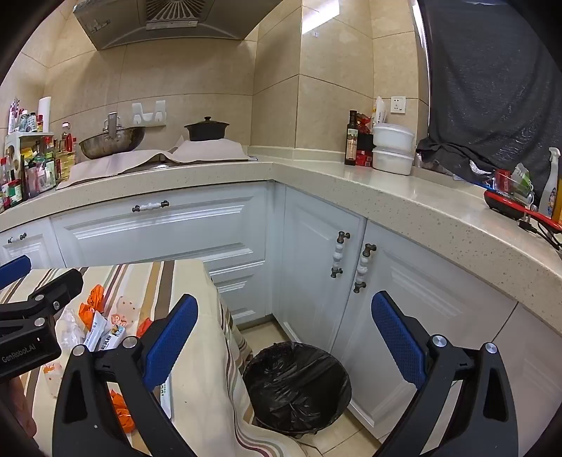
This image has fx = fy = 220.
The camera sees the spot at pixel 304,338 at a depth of 0.753 m.
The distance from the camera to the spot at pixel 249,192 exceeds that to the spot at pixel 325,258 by 0.141 m.
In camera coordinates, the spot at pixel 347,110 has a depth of 0.834 m.
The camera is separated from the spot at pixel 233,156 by 0.727 m.
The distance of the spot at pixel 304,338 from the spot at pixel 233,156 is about 0.723 m.
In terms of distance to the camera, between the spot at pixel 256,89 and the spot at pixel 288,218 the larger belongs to the spot at pixel 256,89.
